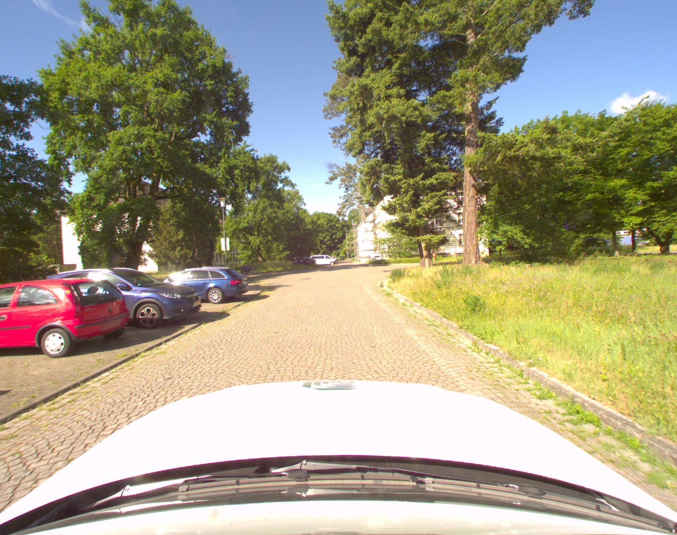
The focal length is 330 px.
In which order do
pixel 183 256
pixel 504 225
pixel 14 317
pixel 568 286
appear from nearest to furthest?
pixel 14 317, pixel 568 286, pixel 504 225, pixel 183 256

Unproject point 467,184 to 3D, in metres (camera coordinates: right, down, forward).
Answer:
(7.60, -4.90, 19.56)

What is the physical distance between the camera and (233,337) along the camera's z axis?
698cm

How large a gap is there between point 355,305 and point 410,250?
129 ft

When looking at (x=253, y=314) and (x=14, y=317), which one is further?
(x=253, y=314)

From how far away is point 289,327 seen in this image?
296 inches

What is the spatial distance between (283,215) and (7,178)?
46.7m

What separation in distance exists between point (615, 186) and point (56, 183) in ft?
118

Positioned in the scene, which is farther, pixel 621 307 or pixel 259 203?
pixel 259 203

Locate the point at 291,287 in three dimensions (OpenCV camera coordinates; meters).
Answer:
(-2.71, 1.12, 18.39)

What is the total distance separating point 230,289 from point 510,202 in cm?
1700

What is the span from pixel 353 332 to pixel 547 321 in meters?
3.36

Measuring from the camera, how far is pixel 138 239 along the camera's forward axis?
91.1 ft

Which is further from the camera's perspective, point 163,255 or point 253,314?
point 163,255

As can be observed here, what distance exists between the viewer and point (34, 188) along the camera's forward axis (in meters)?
16.7

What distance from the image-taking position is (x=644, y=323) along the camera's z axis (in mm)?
5275

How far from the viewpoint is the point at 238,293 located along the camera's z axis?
13015 mm

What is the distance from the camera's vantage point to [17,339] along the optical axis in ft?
18.9

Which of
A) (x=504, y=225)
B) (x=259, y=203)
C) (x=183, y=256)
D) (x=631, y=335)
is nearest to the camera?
(x=631, y=335)

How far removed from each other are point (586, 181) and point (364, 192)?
58.4ft

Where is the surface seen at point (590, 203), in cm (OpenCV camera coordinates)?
(1937, -492, 2587)

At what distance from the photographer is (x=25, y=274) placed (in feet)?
81.0

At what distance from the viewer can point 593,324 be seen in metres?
5.06
